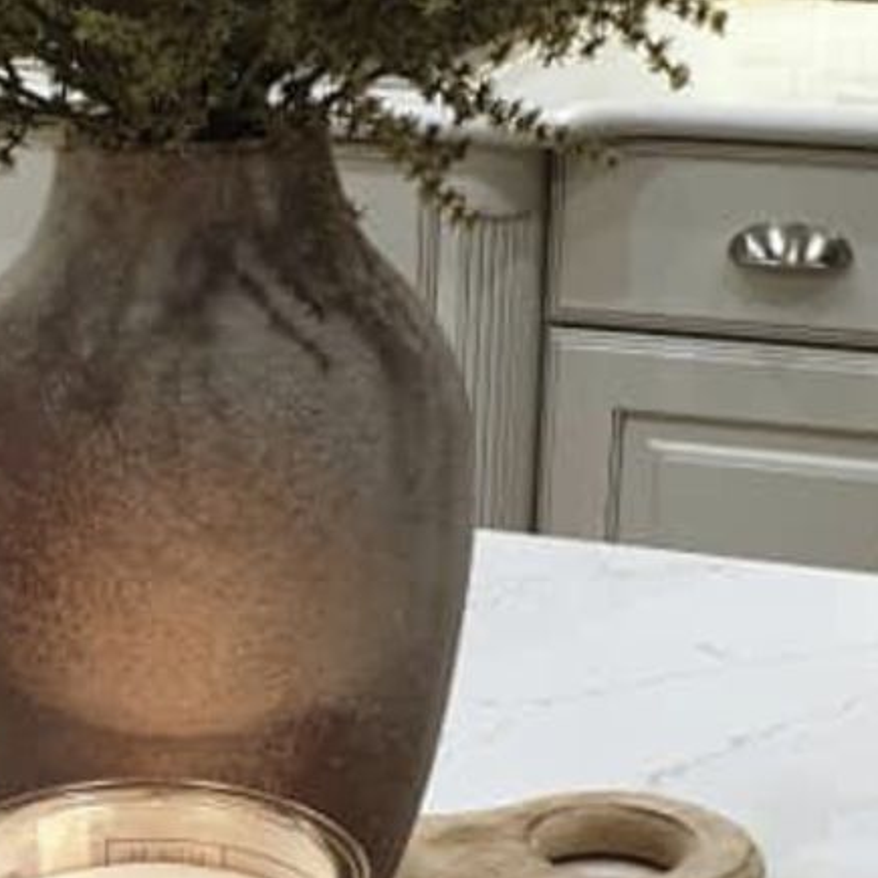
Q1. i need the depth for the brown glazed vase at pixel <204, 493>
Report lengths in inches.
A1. About 33.8 in.

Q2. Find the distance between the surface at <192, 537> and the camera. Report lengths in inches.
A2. Around 33.8 in.

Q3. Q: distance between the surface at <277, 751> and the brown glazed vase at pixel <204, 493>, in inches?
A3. 2.6 in or so.

